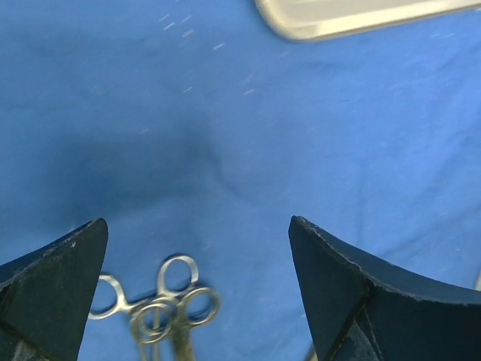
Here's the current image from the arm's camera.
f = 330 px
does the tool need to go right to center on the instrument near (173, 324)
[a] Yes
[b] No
[b]
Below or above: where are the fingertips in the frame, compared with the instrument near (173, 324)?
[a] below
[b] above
[b]
